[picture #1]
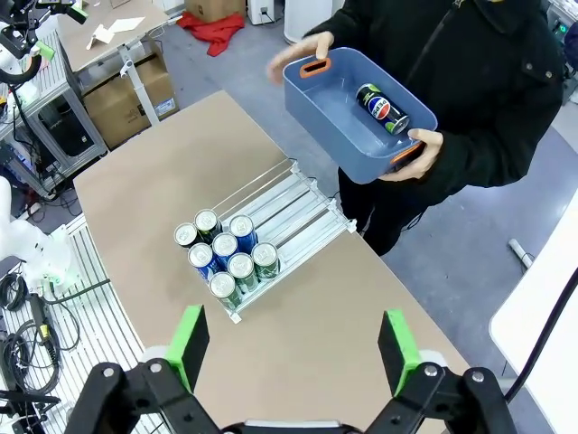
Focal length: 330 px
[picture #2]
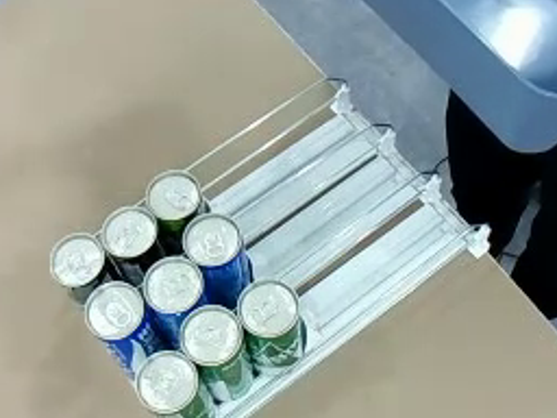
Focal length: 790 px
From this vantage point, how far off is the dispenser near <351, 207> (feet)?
Approximately 2.7 ft

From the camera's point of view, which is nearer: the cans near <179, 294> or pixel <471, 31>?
Pixel <471, 31>

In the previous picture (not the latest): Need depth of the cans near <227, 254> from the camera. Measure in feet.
Approximately 2.1 ft

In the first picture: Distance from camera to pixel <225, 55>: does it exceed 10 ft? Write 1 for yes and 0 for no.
0

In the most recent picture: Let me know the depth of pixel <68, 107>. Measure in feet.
Approximately 3.0 ft

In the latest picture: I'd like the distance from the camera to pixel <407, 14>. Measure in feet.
Approximately 2.0 ft

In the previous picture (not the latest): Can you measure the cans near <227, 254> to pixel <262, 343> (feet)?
Approximately 0.7 ft

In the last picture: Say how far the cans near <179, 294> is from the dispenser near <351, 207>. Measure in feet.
Approximately 0.8 ft

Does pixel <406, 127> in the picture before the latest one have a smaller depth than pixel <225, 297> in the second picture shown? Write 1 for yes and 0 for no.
1

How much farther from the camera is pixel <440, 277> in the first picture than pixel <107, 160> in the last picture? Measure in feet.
2.7 ft

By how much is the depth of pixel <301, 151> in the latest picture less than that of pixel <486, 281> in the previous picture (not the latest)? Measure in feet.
2.6 ft

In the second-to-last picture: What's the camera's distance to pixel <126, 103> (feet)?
Approximately 5.9 ft

